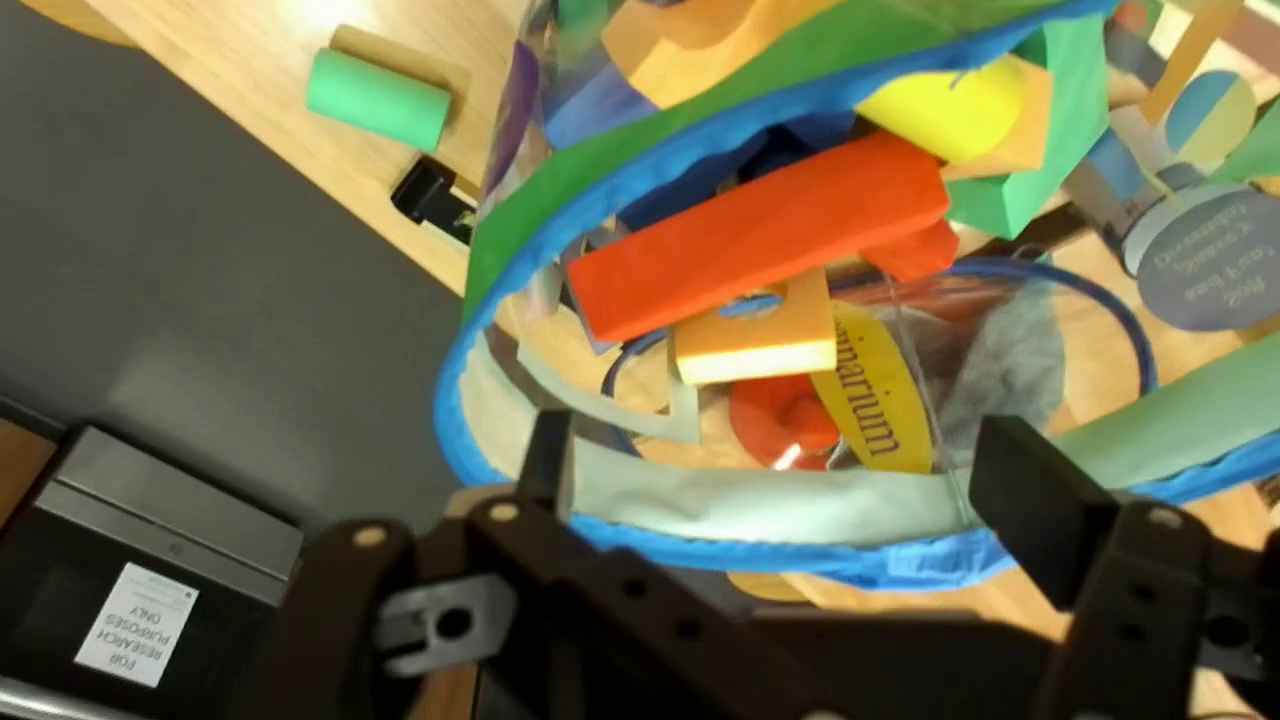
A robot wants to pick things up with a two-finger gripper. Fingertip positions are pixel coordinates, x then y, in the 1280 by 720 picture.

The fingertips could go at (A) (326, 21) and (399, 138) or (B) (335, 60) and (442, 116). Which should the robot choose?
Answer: A

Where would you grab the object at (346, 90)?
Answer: [[307, 65], [465, 102]]

